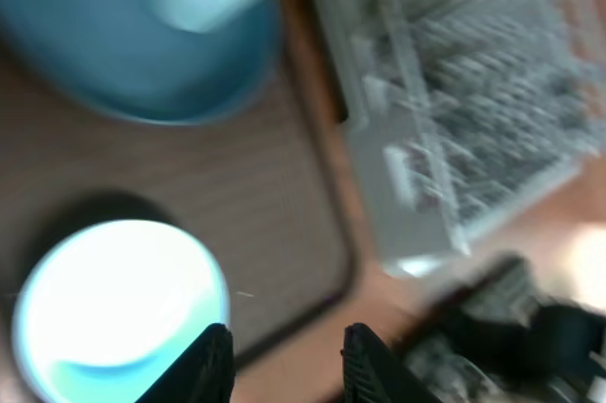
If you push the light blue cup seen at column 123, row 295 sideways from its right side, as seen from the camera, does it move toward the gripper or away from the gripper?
away from the gripper
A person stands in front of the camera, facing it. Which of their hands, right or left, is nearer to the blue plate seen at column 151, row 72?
right
